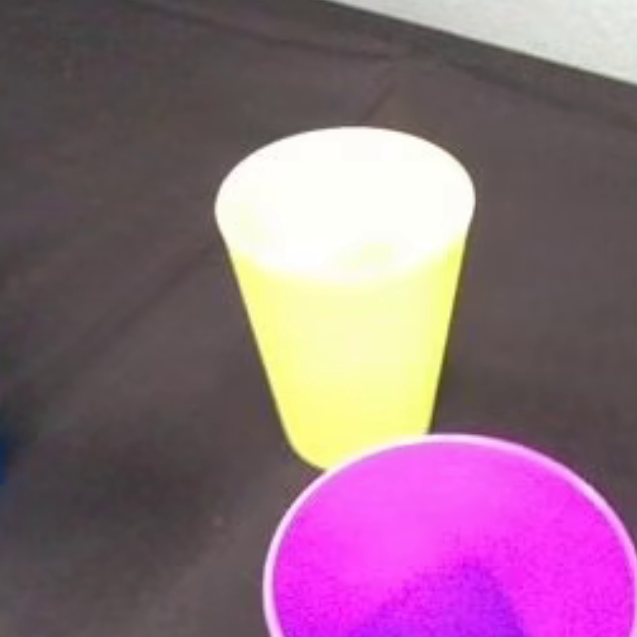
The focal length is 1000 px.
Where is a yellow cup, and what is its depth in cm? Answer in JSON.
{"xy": [342, 223], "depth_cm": 27.9}
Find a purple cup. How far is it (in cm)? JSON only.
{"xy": [453, 585], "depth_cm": 21.5}
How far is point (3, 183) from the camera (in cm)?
40.3
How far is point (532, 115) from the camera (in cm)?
42.8
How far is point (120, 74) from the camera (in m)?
0.464
